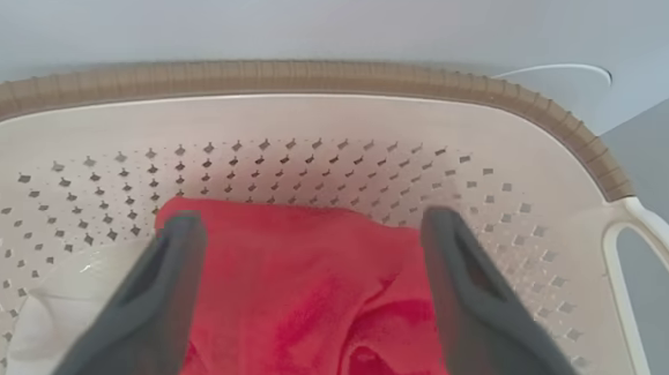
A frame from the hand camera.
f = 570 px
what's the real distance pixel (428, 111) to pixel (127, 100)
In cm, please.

12.0 centimetres

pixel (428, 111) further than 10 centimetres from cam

yes

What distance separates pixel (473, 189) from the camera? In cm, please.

28.4 centimetres

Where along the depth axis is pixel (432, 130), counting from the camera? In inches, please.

9.8 inches

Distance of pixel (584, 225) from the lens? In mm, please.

260 millimetres

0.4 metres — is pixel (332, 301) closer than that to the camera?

yes

